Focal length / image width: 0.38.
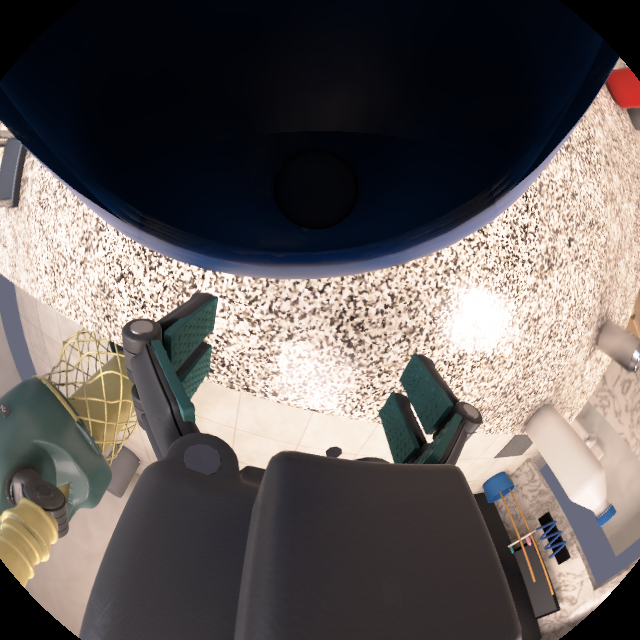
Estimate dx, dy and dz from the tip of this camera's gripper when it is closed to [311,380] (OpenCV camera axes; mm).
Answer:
(-3, 42, 127)

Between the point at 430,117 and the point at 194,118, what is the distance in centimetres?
7.0

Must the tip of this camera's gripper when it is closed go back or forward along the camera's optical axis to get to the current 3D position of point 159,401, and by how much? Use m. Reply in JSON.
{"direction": "back", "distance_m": 0.081}

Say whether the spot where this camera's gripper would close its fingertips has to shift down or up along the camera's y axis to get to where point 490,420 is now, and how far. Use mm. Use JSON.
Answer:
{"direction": "down", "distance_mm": 141}

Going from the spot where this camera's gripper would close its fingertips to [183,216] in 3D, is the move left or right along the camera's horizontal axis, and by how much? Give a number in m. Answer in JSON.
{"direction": "left", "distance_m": 0.020}

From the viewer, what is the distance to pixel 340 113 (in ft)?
0.306

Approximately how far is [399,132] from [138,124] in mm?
89

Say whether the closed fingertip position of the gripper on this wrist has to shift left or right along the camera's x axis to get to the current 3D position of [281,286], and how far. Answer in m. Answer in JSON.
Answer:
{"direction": "left", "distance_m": 0.029}

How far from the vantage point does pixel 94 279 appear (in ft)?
0.685

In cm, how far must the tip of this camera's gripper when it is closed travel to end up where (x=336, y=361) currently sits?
12.1

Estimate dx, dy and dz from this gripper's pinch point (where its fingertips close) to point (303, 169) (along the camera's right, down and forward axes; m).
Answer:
(-0.007, -0.152, 0.041)

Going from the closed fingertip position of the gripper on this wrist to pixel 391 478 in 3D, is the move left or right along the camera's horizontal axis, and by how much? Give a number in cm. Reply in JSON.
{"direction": "right", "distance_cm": 1.6}

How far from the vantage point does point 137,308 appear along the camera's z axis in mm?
226

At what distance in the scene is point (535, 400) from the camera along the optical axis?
29.7 cm

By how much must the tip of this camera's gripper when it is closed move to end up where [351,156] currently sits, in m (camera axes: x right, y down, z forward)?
(0.030, -0.148, 0.018)

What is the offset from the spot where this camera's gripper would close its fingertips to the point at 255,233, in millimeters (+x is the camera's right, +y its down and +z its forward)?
(-11, -49, -71)

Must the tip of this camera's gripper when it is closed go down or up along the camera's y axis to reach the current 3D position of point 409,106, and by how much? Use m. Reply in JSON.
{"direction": "up", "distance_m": 0.097}

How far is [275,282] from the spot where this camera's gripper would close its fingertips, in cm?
10.8

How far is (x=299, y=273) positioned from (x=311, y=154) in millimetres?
200

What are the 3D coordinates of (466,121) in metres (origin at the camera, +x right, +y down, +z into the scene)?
(0.033, -0.045, 0.034)
